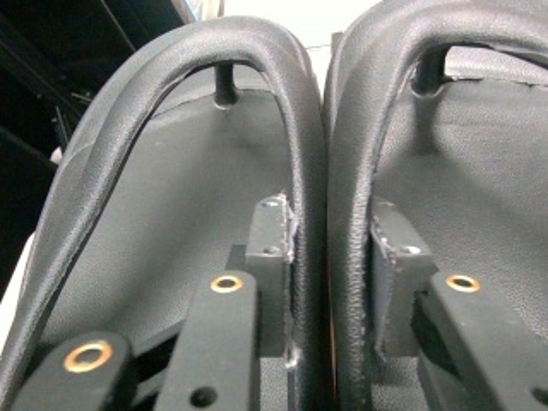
Depth comparison between the surface at (x=268, y=184) and the surface at (x=459, y=312): which is farther? Return JSON.
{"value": "surface at (x=268, y=184)"}
What's the distance from my viewpoint to the surface at (x=240, y=185) in inches? Return JSON.
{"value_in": 6.8}
What's the depth to the surface at (x=314, y=338) in inches? Return JSON.
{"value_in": 3.4}
Judging by depth only, is the surface at (x=14, y=182) nearer to the viewer than the surface at (x=370, y=278)? Return JSON.
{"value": false}
Let me know the depth of the surface at (x=535, y=230). (in inches) Return JSON.
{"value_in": 5.0}
